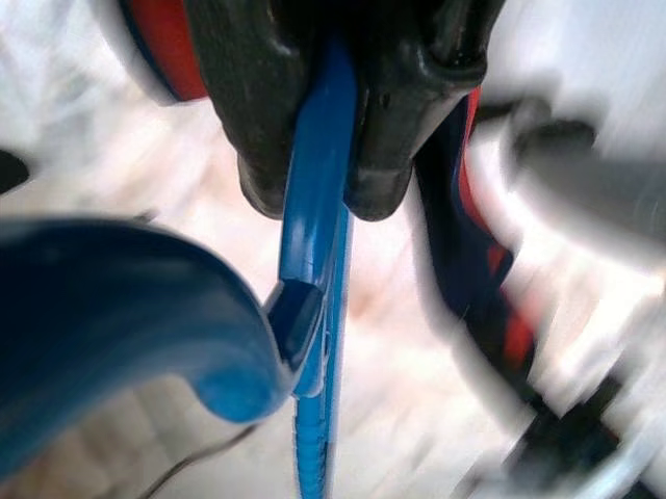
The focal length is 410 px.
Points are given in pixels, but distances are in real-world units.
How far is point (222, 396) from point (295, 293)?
0.02 metres

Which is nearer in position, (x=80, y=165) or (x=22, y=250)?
(x=22, y=250)

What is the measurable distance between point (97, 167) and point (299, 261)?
1.00 meters

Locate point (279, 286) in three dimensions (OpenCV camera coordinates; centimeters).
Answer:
(-0.9, 0.5, 6.7)

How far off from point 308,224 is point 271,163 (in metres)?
0.01

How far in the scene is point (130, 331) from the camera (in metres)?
0.04

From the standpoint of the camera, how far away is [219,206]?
2.962 ft

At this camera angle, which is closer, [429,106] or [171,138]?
[429,106]

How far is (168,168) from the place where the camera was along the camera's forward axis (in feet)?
2.88

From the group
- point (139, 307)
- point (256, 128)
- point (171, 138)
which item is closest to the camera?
point (139, 307)

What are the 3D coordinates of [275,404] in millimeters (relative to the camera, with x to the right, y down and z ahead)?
(-9, 24, 67)

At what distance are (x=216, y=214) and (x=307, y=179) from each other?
891mm

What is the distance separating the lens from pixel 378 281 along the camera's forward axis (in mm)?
842

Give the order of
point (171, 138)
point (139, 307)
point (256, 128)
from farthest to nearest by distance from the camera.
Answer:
1. point (171, 138)
2. point (256, 128)
3. point (139, 307)

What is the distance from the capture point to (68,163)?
2.972ft

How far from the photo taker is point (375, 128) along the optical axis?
6.8 centimetres

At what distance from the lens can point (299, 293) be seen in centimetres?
6.6

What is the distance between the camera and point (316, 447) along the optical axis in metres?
0.14

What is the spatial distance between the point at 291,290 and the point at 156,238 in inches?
0.86

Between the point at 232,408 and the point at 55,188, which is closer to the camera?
the point at 232,408

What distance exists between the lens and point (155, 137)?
0.85 metres

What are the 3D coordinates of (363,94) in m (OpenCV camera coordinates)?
(0.005, -0.026, 0.066)
